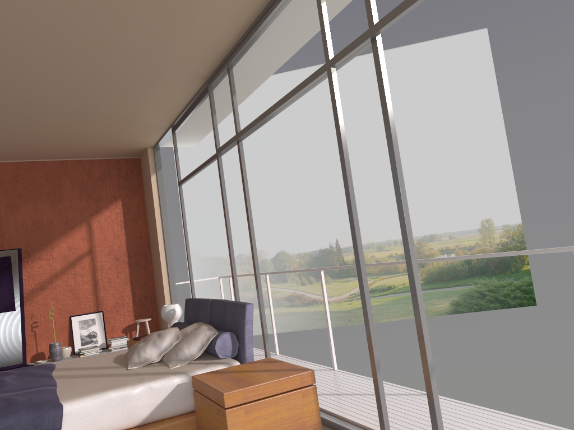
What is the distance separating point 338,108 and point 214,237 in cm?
2244

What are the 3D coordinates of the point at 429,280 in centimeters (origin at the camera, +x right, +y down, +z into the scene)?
(649, 298, 2271)

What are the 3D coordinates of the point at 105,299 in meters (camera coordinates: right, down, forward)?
(-2.73, 1.28, 7.48)

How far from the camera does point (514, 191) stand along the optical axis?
2211 cm

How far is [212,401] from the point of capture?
9.33 ft

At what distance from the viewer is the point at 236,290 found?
4961 millimetres

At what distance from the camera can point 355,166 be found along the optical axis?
23742 mm

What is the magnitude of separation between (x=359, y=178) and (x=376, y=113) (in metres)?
3.21

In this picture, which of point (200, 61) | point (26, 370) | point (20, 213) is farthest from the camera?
point (20, 213)

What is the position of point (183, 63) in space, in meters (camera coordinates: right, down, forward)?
(-0.97, -1.42, 4.65)

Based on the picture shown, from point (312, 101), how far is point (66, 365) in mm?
21448

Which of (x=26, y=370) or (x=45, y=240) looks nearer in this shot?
(x=26, y=370)

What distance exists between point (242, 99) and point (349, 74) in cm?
1926

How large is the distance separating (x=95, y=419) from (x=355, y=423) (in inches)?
65.5

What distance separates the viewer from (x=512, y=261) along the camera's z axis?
22.0m

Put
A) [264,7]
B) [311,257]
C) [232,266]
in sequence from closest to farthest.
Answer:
[264,7], [232,266], [311,257]

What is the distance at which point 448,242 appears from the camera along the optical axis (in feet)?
74.2

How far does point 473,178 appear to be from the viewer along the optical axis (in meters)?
22.5

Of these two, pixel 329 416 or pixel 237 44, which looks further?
pixel 237 44

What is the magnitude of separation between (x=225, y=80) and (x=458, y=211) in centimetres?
1935

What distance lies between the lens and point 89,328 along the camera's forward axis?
728 centimetres

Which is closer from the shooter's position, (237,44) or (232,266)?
(237,44)

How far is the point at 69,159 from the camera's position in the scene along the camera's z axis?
7.53m
